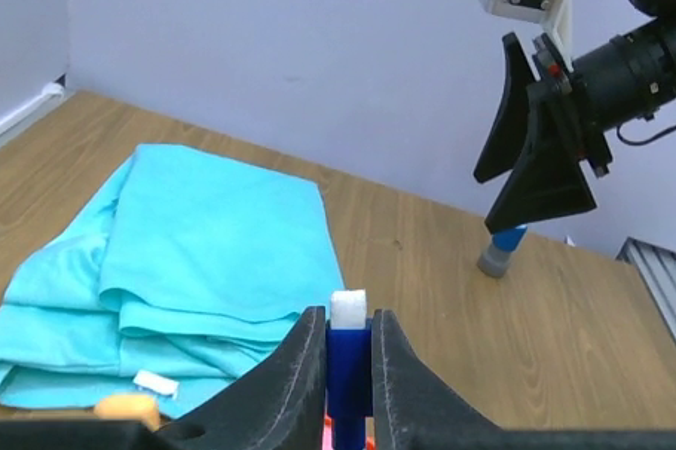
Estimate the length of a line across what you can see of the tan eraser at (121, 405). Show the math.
Real size ≈ 2.2 cm
Endpoints: (101, 401), (159, 414)
Apparent size = √((159 − 101)² + (414 − 401)²) = 59 px
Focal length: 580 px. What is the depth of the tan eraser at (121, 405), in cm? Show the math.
Depth = focal length × real size / apparent size = 580 × 2.2 / 59 = 21.6 cm
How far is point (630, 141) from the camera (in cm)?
70.1
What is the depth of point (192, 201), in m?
0.520
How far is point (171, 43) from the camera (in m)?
0.673
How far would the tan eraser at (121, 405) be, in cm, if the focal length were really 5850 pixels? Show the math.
Depth = focal length × real size / apparent size = 5850 × 2.2 / 59 = 218.1 cm
